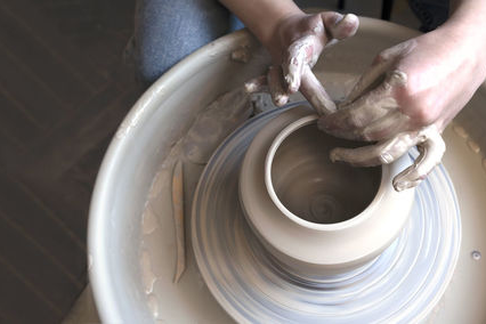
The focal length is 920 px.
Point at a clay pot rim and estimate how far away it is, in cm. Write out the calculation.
Position in the image: (297, 218)
Edge pixels: (269, 150), (365, 220)
Size in pixels = √((365 − 269)² + (220 − 150)²) = 119 px
True size ≈ 10.4 cm
Depth = focal length × true size / size in pixels = 920 × 10.4 / 119 = 80.4 cm
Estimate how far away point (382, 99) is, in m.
0.787
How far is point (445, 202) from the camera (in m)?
0.893
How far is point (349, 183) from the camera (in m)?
0.899
